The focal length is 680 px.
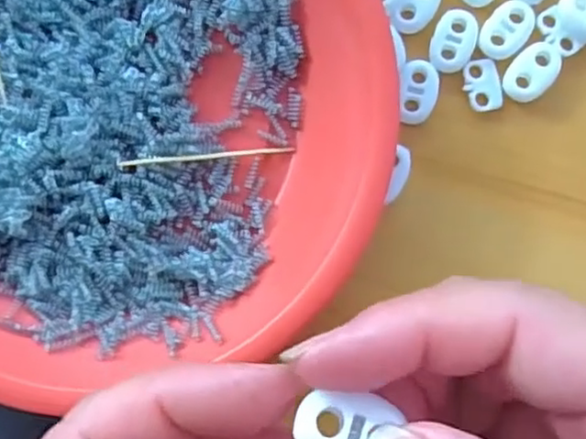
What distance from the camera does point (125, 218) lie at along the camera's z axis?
238mm

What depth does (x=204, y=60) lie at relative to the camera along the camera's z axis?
24.5 centimetres

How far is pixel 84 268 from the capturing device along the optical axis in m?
0.24

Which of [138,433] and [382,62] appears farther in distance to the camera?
[382,62]

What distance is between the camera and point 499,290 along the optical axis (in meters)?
0.12

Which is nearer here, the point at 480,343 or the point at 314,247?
the point at 480,343

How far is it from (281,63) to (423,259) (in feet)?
0.28

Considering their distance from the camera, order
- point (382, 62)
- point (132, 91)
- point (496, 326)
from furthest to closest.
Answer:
1. point (132, 91)
2. point (382, 62)
3. point (496, 326)

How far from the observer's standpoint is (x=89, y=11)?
0.24 meters

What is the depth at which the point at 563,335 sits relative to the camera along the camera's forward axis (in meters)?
0.11

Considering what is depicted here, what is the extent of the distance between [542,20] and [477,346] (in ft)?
0.52

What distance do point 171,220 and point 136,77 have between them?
0.05 m

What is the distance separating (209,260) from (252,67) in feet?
0.23

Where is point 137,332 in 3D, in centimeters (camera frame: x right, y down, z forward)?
(-5.2, 3.8, 23.2)

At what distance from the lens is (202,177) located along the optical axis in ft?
0.80

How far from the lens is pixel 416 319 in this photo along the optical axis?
119 mm

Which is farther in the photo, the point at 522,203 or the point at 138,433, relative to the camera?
the point at 522,203

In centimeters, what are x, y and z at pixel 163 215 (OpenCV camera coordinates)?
(-4.5, -0.1, 24.1)

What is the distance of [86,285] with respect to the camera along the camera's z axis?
0.787 ft

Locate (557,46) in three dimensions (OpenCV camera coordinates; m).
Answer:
(0.092, -0.060, 0.229)

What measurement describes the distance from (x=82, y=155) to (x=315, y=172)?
8.0cm

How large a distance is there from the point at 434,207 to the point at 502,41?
6.3 cm

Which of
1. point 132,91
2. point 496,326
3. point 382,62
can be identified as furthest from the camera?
point 132,91
